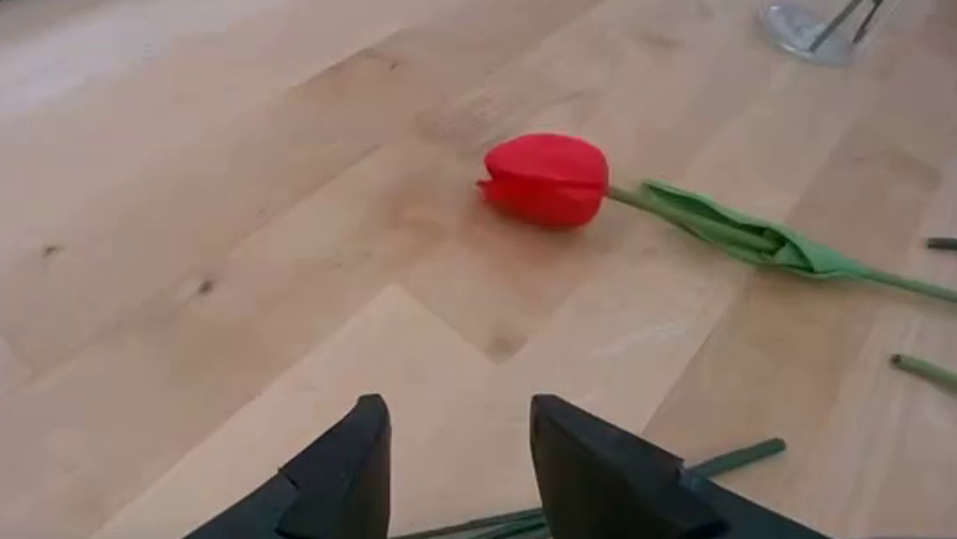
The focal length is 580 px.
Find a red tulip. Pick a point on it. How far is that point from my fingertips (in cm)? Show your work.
Where the fingertips would meet: pixel (457, 429), depth ≈ 11.0 cm
Red tulip: pixel (546, 179), depth ≈ 20.4 cm
Ahead = object depth − fingertip depth = 20.4 − 11.0 = 9.4 cm
Right of the fingertips ≈ 4.0 cm
Down from the fingertips ≈ -7.1 cm
Distance = √(ahead² + right² + down²) = √(9.4² + 4.0² + (-7.1)²) = 12.4 cm
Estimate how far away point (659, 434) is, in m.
0.190
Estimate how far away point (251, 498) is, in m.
0.067
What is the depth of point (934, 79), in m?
0.331
